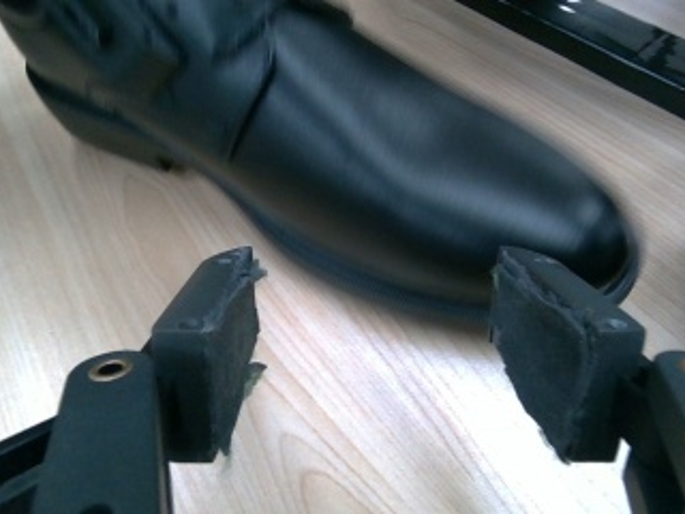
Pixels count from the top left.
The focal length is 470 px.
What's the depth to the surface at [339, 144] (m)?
0.148 m or so.
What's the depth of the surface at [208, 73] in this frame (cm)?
I'd say 14.4 cm.
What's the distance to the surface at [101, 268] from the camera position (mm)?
The camera is 217 mm from the surface at [101, 268].
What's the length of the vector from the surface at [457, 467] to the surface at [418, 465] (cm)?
Around 1.3 cm, point to point.
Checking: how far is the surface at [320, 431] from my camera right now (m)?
Its depth is about 0.167 m.
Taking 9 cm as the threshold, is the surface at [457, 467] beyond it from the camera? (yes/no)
Yes.
